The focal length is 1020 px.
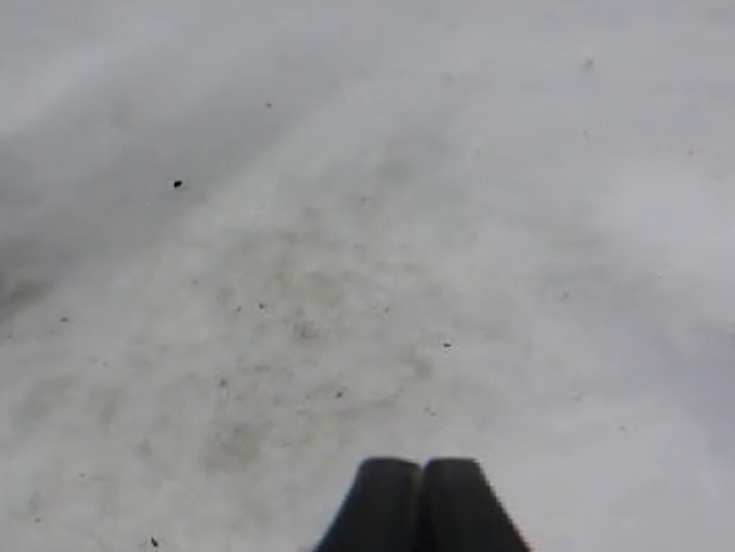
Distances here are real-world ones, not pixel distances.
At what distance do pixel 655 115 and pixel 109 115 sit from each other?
259 mm

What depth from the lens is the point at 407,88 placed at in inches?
19.51

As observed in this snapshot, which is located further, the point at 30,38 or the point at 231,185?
the point at 30,38

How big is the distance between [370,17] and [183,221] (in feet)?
0.611

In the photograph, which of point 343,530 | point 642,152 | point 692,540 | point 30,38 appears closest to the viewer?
point 343,530

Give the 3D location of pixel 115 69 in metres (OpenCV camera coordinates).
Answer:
(-0.130, -0.107, 0.535)

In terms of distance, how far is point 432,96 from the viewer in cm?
48.9

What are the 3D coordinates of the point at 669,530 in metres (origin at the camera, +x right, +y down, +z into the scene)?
(0.088, 0.074, 0.298)

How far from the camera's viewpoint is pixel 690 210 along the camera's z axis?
40.6 centimetres

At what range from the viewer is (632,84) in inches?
18.92

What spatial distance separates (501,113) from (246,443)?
213 mm

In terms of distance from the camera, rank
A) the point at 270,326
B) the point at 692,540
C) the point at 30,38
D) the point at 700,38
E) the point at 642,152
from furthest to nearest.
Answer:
the point at 30,38, the point at 700,38, the point at 642,152, the point at 270,326, the point at 692,540

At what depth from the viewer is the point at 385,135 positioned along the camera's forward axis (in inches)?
18.37

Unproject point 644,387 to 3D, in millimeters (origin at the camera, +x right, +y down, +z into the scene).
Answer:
(92, 37, 339)

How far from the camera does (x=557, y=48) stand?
1.678 feet

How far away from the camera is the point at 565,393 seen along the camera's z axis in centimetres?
34.1

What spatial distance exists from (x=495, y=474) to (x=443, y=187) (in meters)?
0.151

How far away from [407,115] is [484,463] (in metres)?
0.207

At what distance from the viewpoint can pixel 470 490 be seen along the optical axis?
0.106 m

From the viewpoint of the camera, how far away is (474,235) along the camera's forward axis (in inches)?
16.05

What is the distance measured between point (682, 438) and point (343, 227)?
16.3 centimetres

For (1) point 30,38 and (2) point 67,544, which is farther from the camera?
(1) point 30,38
